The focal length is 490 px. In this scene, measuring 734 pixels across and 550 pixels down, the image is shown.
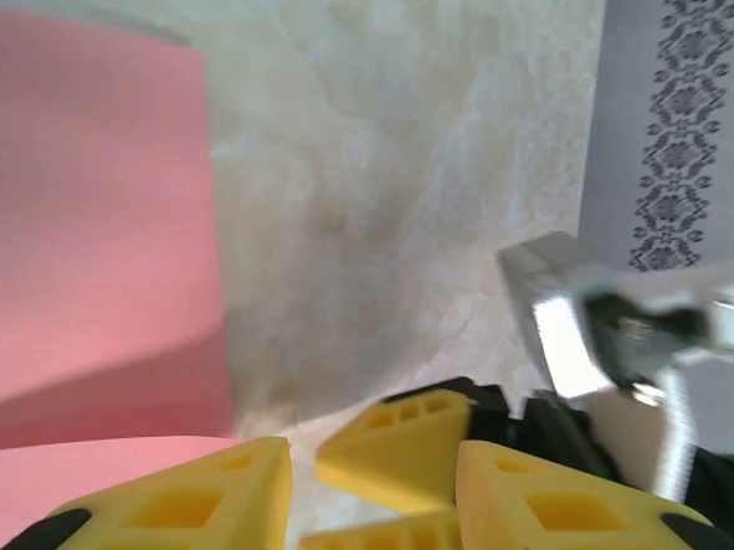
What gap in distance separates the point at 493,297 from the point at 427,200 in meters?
0.122

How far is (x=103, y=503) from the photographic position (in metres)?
0.065

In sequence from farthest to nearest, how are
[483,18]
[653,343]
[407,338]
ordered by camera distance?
1. [483,18]
2. [407,338]
3. [653,343]

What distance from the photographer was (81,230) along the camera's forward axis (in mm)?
131

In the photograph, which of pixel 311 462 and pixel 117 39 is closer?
pixel 117 39

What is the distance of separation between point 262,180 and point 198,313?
0.053m

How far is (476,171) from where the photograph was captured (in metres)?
0.312

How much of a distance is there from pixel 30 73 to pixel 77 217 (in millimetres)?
36

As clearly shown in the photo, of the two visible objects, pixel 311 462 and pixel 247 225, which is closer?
pixel 247 225

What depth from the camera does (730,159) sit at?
52.2 cm

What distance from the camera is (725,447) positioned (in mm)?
531

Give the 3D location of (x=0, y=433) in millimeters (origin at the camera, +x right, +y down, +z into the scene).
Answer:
(-92, 40, 122)

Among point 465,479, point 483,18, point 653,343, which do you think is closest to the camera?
point 465,479

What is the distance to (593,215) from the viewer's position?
0.605 m

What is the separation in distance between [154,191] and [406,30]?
0.497ft

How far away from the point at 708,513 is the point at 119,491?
0.145m

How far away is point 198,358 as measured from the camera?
16.5 cm

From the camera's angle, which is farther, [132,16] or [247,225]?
[247,225]

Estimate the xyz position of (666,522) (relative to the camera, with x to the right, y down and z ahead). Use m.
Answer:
(0.038, 0.031, 0.060)

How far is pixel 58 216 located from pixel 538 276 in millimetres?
123

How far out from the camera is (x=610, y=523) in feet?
0.210

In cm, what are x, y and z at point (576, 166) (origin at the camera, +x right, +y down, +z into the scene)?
(20.8, -10.7, 48.3)

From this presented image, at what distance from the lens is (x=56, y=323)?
129 mm
